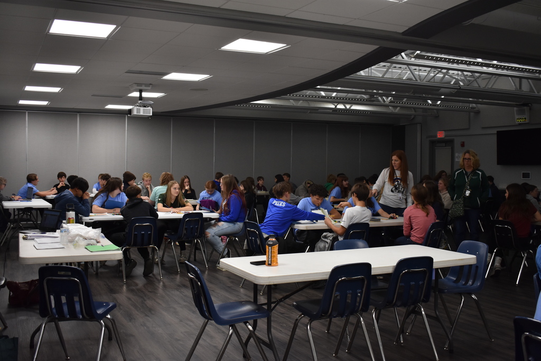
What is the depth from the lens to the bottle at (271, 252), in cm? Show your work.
Opposite edges: (271, 234), (271, 265)
Physical span parallel to the image plane ≈ 22.5 cm
Span in pixels = 265 - 234 = 31 px
Focal length ≈ 560 px
Depth = focal length * physical span / span in pixels = 560 * 22.5 / 31 = 406.5 cm
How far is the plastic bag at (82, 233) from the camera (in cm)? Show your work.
Opposite edges: (62, 224), (99, 239)
Physical span parallel to the image plane ≈ 37.5 cm
Span in pixels = sqrt((99 - 62)^2 + (239 - 224)^2) = 40 px
Depth = focal length * physical span / span in pixels = 560 * 37.5 / 40 = 525.0 cm
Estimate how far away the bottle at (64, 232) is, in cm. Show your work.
Opposite edges: (64, 221), (64, 245)
Physical span parallel to the image plane ≈ 20.7 cm
Span in pixels = 245 - 221 = 24 px
Depth = focal length * physical span / span in pixels = 560 * 20.7 / 24 = 483.0 cm
